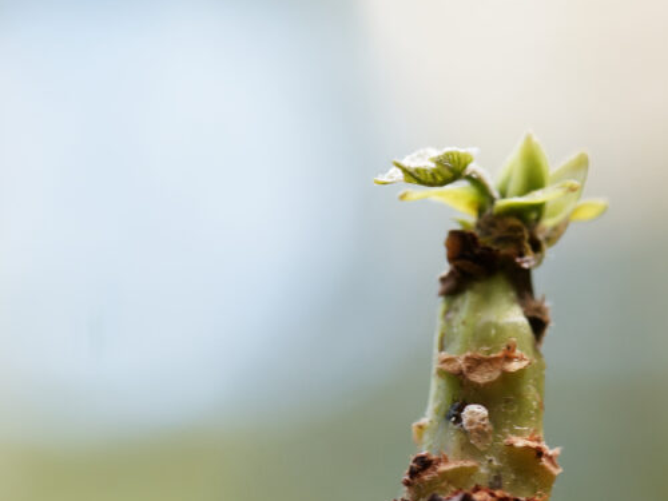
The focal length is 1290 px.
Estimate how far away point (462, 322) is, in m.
0.109
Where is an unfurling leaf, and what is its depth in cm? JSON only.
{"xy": [539, 197], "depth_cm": 11.1}
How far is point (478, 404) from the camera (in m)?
0.103
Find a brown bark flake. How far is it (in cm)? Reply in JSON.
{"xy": [484, 364], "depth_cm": 10.4}
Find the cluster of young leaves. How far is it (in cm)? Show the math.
Position in the image: (508, 191)
Edge pixels: (376, 178), (605, 206)
Size in pixels = √((605 - 376)² + (206 - 178)²) = 231 px
True size ≈ 2.0 cm
Distance = focal length × true size / size in pixels = 1290 × 2.0 / 231 = 11.2 cm
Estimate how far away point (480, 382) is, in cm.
10.3
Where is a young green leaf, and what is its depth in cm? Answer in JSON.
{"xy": [429, 167], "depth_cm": 10.7}
